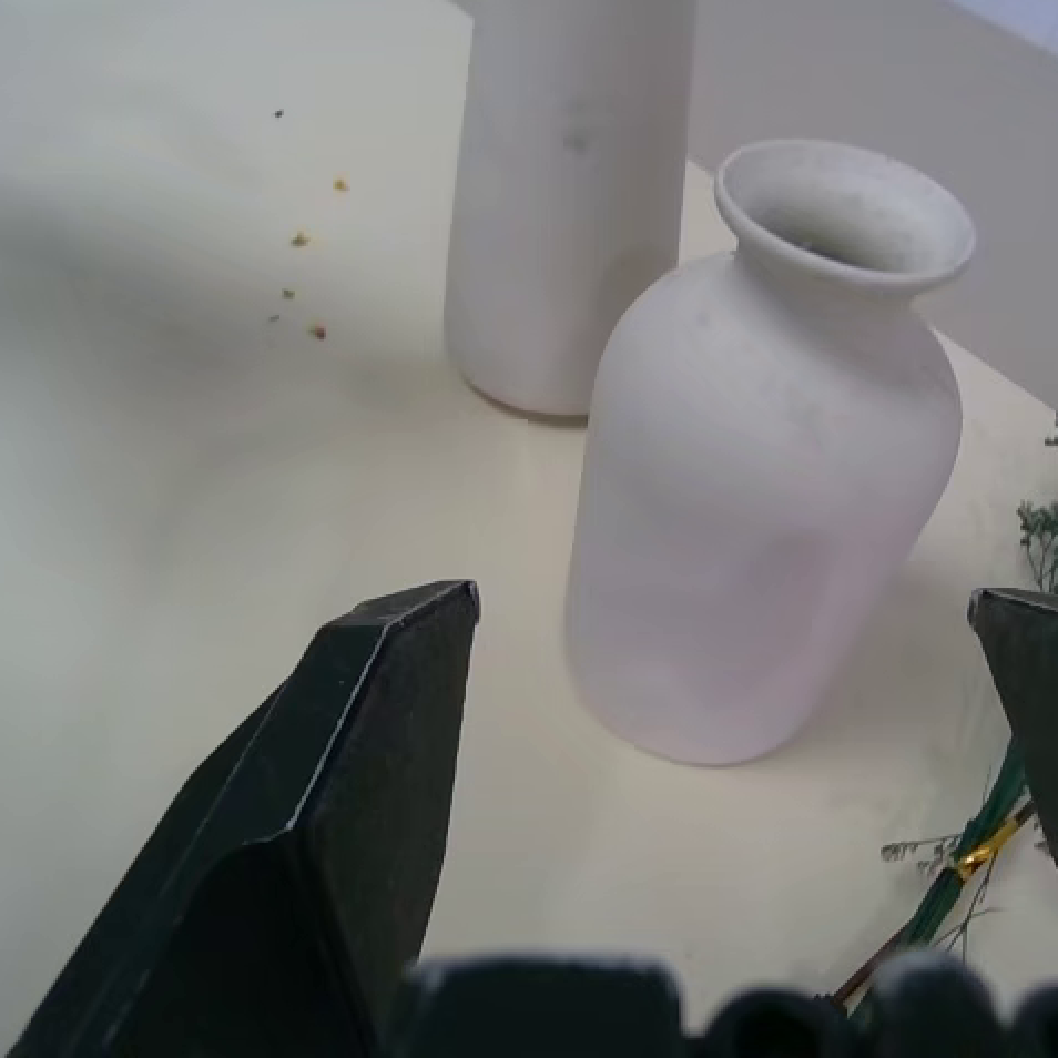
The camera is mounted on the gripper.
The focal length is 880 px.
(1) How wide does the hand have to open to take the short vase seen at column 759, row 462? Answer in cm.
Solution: Best guess: 8.0 centimeters.
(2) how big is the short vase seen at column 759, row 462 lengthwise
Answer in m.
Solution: I'd say 0.156 meters.
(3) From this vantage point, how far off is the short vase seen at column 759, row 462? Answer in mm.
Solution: It's 172 millimeters away.
